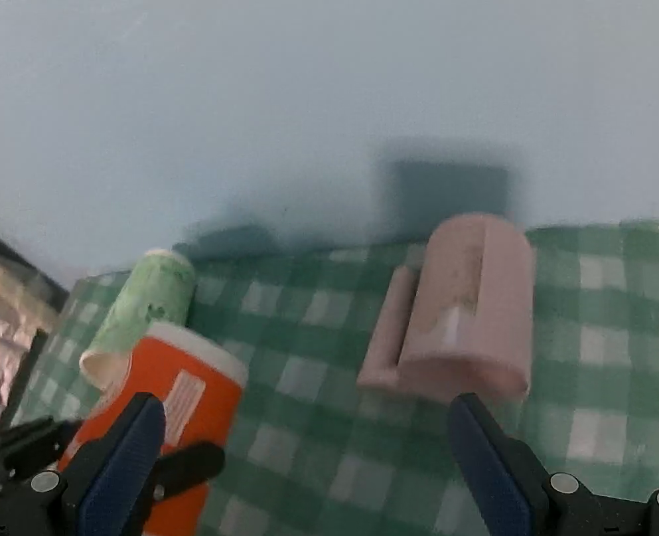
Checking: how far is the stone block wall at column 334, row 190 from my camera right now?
No stone block wall in view, so I can't say.

Does this frame include the green checked cloth? Yes or no?
yes

Tell which is farther away: the pale blue wall at column 323, row 59 or pixel column 137, row 90.
pixel column 137, row 90

Say the depth of pixel column 253, row 82.
~23.9 centimeters

Where in the image do you see the pink mug, and how far from the camera (in cm)?
column 468, row 305, 19.1 centimeters

